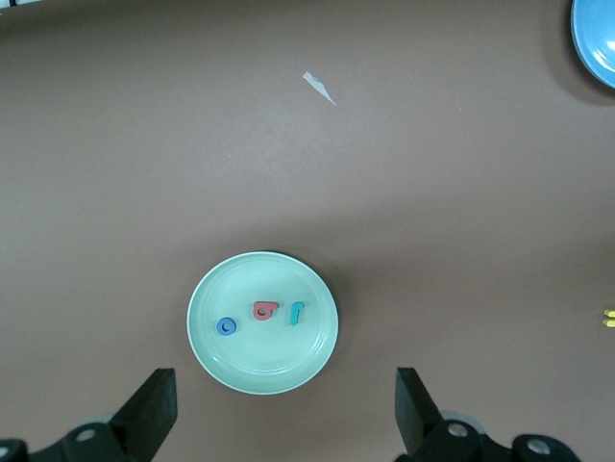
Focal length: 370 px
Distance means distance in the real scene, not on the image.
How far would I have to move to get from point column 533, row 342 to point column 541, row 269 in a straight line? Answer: A straight line from point column 533, row 342 to point column 541, row 269 would be 4.2 inches long.
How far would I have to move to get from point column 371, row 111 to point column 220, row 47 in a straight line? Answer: A straight line from point column 371, row 111 to point column 220, row 47 would be 8.1 inches long.
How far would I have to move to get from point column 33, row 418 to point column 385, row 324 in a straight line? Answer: A straight line from point column 33, row 418 to point column 385, row 324 would be 20.6 inches long.
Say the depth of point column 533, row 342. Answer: The camera sees point column 533, row 342 at a depth of 20.8 inches.
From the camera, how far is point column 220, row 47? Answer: The distance from the camera to point column 220, row 47 is 18.2 inches.
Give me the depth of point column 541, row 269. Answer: The camera sees point column 541, row 269 at a depth of 20.1 inches.
